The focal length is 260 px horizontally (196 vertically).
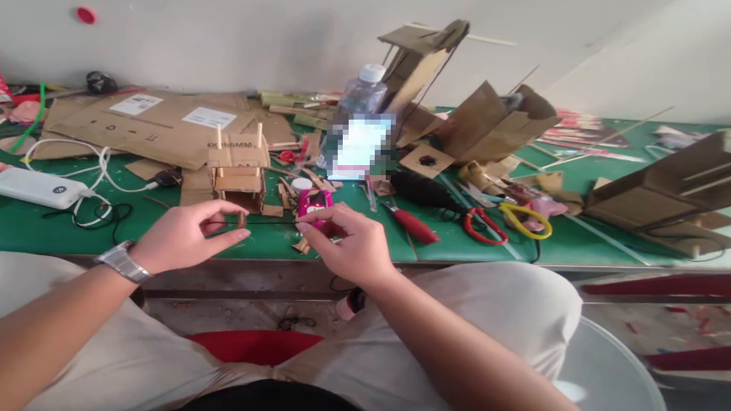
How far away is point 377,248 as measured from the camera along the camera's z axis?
30.6 centimetres

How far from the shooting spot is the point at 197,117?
0.526 meters

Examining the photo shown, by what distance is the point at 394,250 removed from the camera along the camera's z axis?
47.7cm

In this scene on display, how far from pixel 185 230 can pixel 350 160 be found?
0.358m

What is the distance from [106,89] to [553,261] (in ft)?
3.361

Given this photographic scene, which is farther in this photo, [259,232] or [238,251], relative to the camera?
[259,232]

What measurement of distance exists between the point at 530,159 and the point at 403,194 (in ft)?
1.421

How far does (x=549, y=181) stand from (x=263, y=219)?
2.027 feet

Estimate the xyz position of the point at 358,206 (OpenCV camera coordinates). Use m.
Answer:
(-0.013, 0.002, 0.526)

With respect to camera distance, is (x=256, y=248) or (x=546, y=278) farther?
(x=546, y=278)

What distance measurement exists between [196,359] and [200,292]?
64.9 cm

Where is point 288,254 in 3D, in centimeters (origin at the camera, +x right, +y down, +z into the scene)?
(-11.2, 9.9, 39.1)

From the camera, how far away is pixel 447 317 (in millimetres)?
313

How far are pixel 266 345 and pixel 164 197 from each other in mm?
468

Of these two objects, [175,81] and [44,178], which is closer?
[44,178]

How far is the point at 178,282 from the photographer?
0.874m

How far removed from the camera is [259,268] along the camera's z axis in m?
1.012

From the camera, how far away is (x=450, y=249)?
52.6cm

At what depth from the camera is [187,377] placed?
0.921ft

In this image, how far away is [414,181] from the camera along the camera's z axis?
54.3 cm

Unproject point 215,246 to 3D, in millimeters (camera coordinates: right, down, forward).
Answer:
(-161, 60, 259)
